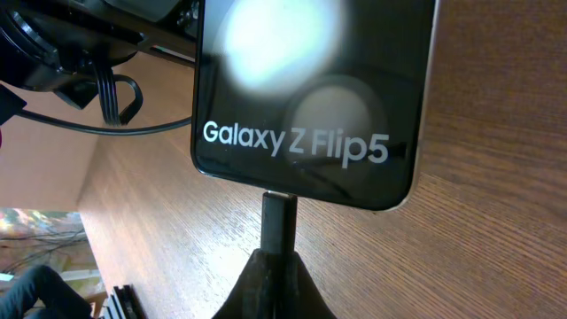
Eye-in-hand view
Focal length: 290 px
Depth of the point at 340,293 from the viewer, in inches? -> Looks like 8.0 inches.
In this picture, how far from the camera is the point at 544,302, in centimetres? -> Somewhere near 13.6 centimetres.
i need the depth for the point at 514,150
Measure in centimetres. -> The point at 514,150 sits about 15.3 centimetres away.
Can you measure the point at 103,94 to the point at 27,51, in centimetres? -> About 4.0 centimetres apart.
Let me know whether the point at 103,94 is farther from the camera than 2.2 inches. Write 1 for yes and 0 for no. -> 1
